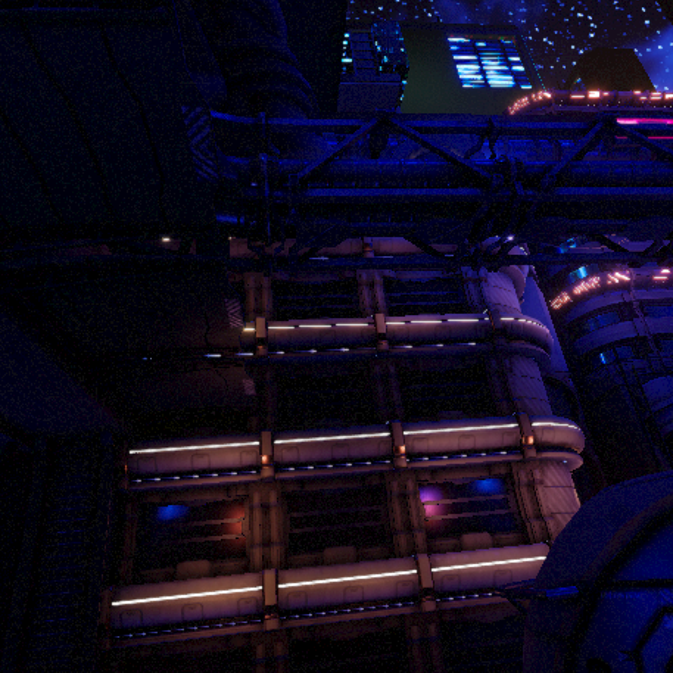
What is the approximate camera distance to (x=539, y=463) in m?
18.4

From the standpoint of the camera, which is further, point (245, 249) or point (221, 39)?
point (221, 39)

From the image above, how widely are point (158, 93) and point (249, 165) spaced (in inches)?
116

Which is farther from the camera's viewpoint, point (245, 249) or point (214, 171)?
point (245, 249)

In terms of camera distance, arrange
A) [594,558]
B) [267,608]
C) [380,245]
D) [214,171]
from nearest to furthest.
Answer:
[594,558]
[214,171]
[267,608]
[380,245]

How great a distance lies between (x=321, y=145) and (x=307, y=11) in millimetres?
36049

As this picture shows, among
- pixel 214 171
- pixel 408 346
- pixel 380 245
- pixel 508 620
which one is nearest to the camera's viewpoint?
pixel 214 171

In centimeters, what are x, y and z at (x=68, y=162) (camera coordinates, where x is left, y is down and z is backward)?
(396, -255, -710)

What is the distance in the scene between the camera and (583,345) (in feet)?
122

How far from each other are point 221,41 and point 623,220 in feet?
65.0

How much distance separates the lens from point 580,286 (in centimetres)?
3795

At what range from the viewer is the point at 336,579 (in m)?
14.9

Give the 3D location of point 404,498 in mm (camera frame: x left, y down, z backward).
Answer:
(-2509, 6031, -17175)

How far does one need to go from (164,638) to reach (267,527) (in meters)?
4.42

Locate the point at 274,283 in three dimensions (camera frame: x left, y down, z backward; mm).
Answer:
(2792, -2346, -21401)

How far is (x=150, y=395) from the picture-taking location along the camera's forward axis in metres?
15.0

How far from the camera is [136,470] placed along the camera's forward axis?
16044mm

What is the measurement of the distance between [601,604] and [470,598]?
10985mm

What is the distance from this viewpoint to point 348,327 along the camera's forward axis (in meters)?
19.3

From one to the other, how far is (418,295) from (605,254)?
34.2 ft

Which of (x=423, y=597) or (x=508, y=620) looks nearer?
(x=423, y=597)

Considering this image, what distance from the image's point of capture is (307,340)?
19.0 meters

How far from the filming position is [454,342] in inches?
786
